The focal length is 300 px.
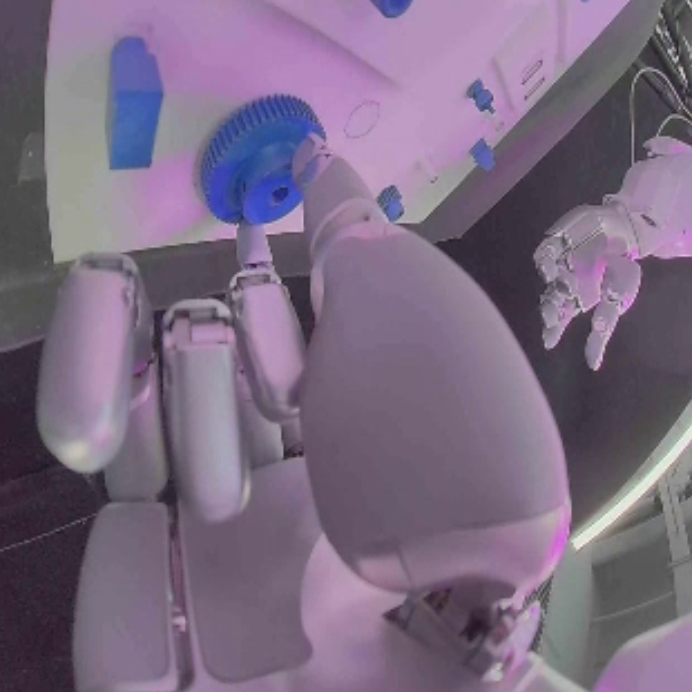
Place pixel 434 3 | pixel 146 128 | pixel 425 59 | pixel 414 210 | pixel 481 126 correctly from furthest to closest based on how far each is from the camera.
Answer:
pixel 414 210 > pixel 481 126 > pixel 425 59 > pixel 434 3 > pixel 146 128

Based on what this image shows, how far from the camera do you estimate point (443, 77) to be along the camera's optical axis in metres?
0.142

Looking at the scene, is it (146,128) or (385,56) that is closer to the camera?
(146,128)

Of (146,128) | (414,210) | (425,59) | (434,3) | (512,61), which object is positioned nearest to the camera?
(146,128)

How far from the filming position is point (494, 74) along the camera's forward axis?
165 millimetres

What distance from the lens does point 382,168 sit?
0.200 meters

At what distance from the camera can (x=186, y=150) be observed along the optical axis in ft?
0.311

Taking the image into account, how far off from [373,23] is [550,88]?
0.313 meters

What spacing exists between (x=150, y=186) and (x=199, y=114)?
3.4 centimetres

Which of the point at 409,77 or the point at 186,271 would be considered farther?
the point at 186,271

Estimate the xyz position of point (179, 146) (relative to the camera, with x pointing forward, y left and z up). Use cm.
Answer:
(9.1, 6.3, 5.8)

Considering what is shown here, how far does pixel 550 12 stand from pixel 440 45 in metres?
0.120

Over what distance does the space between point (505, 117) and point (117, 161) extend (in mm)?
322

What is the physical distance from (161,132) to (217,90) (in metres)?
0.024

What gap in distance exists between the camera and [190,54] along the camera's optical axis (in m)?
0.065

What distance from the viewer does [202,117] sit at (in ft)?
0.284

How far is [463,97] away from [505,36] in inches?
1.86

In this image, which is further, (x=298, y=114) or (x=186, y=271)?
(x=186, y=271)

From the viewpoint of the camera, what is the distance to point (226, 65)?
7.5 cm

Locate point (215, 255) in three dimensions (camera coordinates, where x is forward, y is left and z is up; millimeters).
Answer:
(172, 81, 43)

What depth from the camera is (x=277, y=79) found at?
0.092 metres

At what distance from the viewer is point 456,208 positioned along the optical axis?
1.476ft

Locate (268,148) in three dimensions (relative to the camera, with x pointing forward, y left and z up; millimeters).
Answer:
(102, 30, 60)
